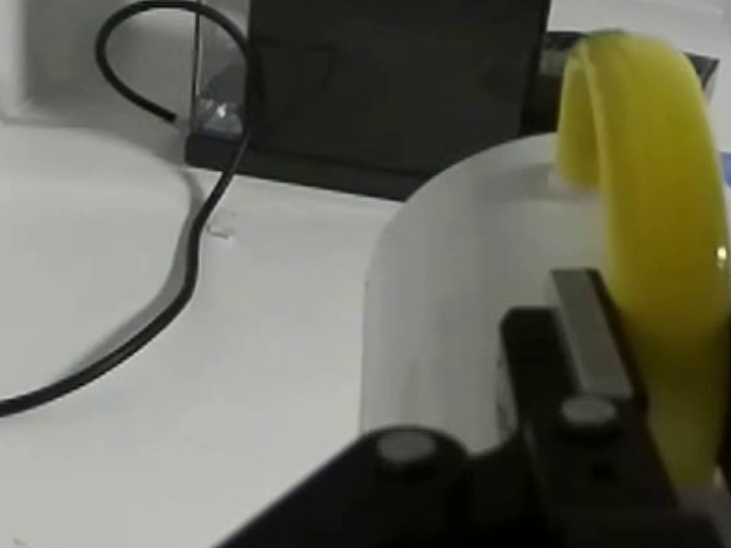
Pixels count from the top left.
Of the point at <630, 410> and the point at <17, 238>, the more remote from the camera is the point at <17, 238>.
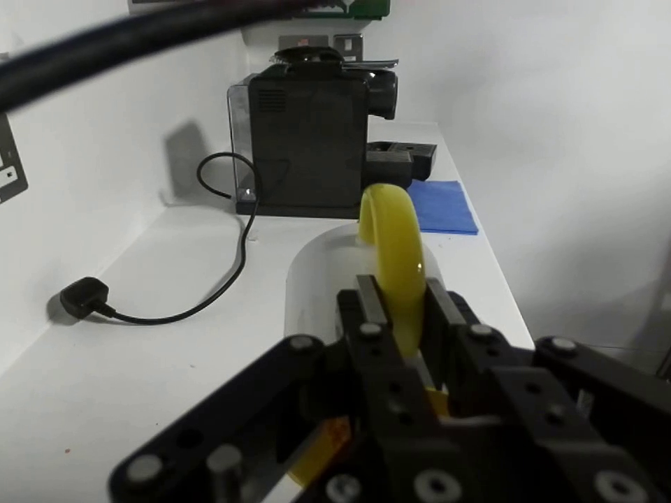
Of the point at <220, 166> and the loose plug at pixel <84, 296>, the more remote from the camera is the point at <220, 166>.
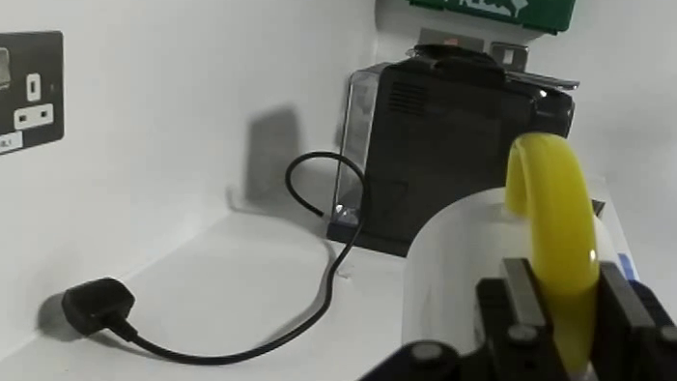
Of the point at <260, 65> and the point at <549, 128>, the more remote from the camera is the point at <260, 65>.
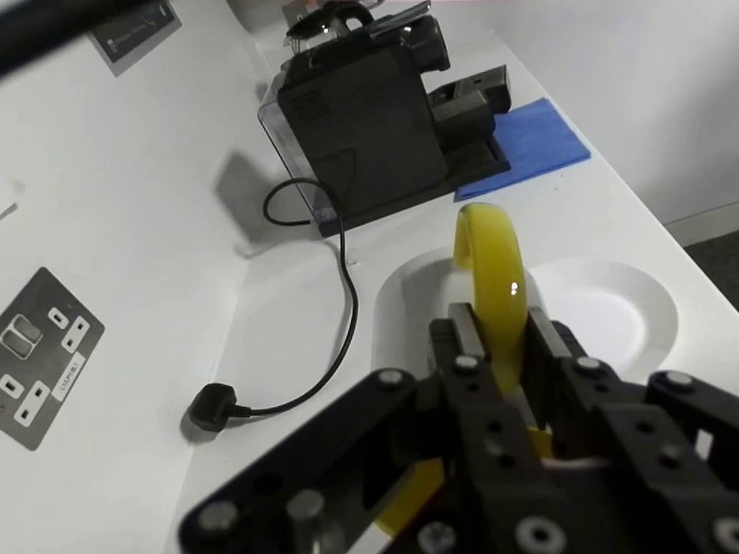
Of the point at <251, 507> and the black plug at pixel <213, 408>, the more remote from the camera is the black plug at pixel <213, 408>.
